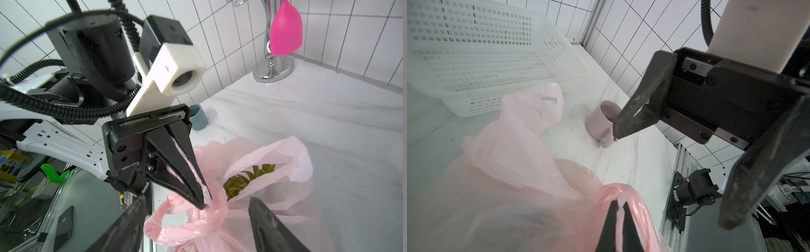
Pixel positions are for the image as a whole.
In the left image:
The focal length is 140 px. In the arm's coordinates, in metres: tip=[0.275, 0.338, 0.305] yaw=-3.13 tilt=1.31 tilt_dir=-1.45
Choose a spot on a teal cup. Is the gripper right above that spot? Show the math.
Teal cup: pixel (197, 117)
Going straight down, the gripper lands at: (214, 225)
Gap right in the picture ≈ -0.084 m
Gap up in the picture ≈ 0.367 m
Picture right, in the arm's axes = (cos(yaw), sin(yaw)) = (cos(-3.13), sin(-3.13)) = (-1.000, -0.012)
Picture up, in the arm's axes = (-sin(yaw), cos(yaw)) = (0.012, -1.000)
Move = gap right × picture right + gap up × picture up = -0.084 × (-1.000, -0.012) + 0.367 × (0.012, -1.000) = (0.088, -0.366) m
New position = tip + move = (0.275, 0.338) + (0.088, -0.366) = (0.363, -0.028) m
Distance to move = √(0.088² + (-0.366)²) = 0.376 m
Lined up (within 0.02 m)? 0.376 ≥ 0.02, so no
